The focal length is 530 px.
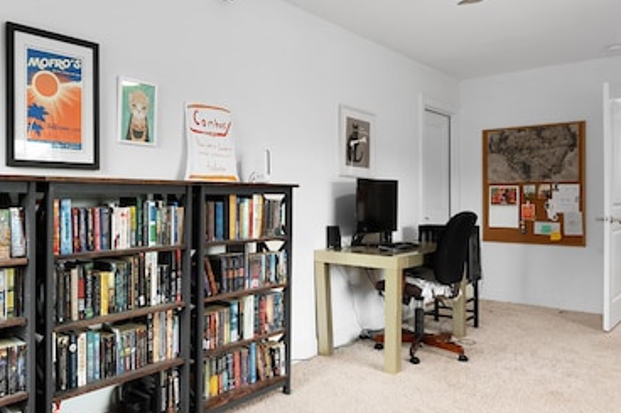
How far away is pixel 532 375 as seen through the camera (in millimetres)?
3809

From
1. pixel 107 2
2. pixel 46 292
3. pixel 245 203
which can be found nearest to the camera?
pixel 46 292

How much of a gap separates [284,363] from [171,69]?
6.06ft

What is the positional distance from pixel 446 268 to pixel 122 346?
7.93ft

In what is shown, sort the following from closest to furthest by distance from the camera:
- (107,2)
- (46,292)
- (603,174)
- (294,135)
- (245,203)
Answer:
(46,292), (107,2), (245,203), (294,135), (603,174)

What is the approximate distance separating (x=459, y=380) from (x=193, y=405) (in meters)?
1.81

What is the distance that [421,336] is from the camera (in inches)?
162

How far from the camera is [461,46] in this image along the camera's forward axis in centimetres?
504

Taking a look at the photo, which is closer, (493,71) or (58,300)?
(58,300)

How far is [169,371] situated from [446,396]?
168 centimetres

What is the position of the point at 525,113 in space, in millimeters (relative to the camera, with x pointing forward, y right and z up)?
(6083, 2219, 991)

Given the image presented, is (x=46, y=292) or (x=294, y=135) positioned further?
(x=294, y=135)

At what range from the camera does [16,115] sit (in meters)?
2.13

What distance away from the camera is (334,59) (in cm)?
429

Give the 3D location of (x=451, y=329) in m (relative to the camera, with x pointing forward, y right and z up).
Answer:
(4.91, 1.17, -1.05)

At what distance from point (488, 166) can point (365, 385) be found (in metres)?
3.59

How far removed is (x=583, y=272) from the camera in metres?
5.83

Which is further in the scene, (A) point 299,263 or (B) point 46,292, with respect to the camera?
(A) point 299,263

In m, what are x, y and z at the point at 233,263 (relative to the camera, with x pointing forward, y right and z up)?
(2.94, -0.43, -0.32)

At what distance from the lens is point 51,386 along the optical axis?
1.98m

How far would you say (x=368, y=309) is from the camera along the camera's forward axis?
4660mm

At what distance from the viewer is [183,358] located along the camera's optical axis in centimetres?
259

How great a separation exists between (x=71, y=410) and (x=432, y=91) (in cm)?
471
